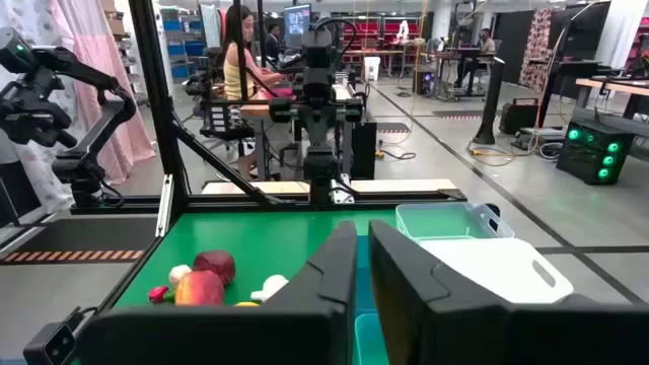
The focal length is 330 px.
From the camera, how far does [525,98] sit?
14.748 ft

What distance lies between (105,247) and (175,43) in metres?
3.27

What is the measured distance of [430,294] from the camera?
0.06 metres

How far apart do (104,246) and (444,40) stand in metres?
5.01

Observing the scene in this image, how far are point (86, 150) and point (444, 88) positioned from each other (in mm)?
5404

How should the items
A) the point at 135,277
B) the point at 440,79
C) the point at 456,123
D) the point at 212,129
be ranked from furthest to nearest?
the point at 440,79, the point at 456,123, the point at 212,129, the point at 135,277

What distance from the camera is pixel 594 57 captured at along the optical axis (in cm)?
359.9

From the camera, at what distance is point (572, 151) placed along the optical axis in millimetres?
3312

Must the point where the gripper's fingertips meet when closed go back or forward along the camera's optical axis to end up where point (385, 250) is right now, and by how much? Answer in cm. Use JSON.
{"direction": "back", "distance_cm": 2.7}

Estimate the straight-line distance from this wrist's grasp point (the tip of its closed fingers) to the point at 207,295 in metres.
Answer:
0.45

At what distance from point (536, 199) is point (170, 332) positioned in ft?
10.93

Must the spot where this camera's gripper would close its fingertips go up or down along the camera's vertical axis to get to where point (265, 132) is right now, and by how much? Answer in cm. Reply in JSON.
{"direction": "up", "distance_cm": 36.8}

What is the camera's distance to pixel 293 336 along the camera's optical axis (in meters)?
0.04

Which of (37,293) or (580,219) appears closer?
(37,293)

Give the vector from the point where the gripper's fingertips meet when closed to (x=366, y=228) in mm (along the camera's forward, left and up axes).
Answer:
(674, -90, -90)

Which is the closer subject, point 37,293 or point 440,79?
point 37,293

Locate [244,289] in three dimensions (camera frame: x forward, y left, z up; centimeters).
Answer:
(58.9, 14.2, -19.1)

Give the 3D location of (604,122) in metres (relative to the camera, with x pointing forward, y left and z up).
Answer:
(3.208, -2.764, 0.600)

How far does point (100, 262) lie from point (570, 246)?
3.06 m

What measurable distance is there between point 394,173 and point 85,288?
258.3 centimetres

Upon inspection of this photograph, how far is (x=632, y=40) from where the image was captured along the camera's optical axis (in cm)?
328.3

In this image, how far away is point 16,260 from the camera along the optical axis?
210.1cm

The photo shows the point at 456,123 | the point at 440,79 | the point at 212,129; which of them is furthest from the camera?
the point at 440,79

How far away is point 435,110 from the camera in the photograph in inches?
204.39

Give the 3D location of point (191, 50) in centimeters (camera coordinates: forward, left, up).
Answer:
(456.2, 185.4, 185.5)

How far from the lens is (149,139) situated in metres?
3.74

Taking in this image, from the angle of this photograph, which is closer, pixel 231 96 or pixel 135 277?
pixel 135 277
